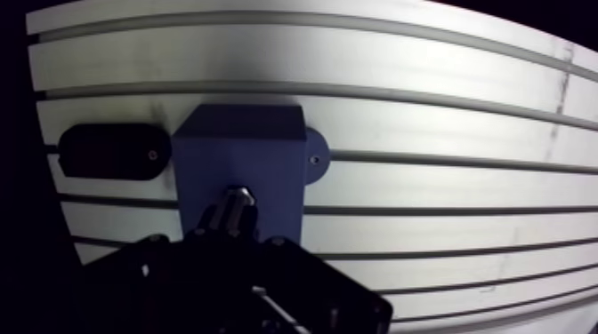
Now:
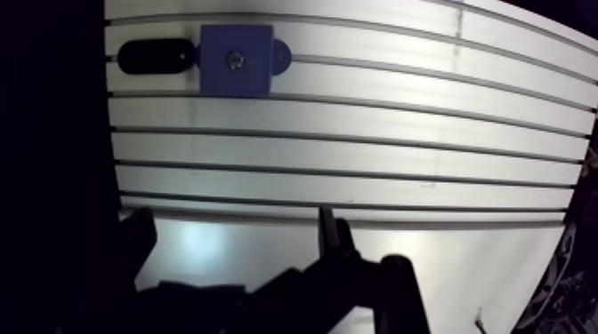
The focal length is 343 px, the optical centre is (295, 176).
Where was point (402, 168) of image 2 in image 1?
[460, 278]
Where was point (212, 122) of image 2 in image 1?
hidden
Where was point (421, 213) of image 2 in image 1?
[471, 316]
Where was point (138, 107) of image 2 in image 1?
[102, 216]
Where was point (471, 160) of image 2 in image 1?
[537, 257]
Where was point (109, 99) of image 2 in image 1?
[63, 203]
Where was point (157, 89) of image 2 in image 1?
[123, 196]
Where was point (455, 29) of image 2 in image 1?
[556, 102]
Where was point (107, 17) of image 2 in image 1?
[37, 88]
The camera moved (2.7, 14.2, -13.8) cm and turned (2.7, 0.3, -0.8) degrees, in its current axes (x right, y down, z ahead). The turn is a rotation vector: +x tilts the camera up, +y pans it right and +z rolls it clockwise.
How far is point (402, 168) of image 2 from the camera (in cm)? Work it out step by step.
Match in image 1: (460, 278)
Lens distortion: too large to triangulate
Estimated depth ≈ 46.2 cm
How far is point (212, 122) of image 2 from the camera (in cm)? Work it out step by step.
Match in image 1: hidden, so can't triangulate
Estimated depth ≈ 42.9 cm
